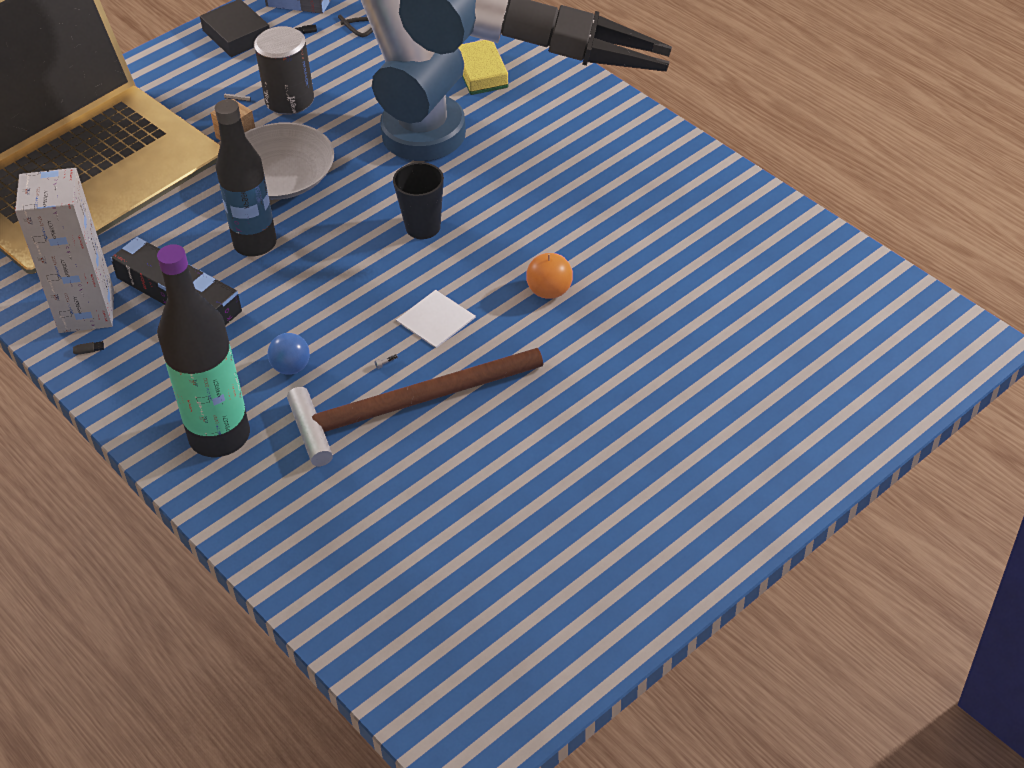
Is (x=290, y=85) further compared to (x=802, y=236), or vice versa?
(x=290, y=85)

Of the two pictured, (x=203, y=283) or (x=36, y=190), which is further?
(x=203, y=283)

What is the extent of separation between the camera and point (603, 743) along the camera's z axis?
238.9cm

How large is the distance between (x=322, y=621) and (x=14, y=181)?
893 millimetres

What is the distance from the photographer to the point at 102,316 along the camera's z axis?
2.023 metres

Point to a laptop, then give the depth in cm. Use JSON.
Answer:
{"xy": [83, 118], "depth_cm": 231.3}

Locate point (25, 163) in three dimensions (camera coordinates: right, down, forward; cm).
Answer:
(-69.9, -31.7, 224.7)

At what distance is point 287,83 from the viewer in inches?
89.63

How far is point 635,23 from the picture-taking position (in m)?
3.622

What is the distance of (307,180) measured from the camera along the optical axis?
7.269ft

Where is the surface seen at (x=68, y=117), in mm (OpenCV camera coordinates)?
(-654, -393, 2306)

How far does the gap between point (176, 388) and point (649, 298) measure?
0.625m

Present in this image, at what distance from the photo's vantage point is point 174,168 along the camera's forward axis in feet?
7.317

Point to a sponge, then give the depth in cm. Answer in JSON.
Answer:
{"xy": [483, 67], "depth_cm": 233.8}

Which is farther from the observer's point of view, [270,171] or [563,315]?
[270,171]

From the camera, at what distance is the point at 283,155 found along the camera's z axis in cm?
225.3

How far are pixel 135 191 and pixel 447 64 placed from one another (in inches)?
18.65

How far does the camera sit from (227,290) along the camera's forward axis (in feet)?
6.633

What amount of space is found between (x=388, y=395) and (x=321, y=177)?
16.28 inches
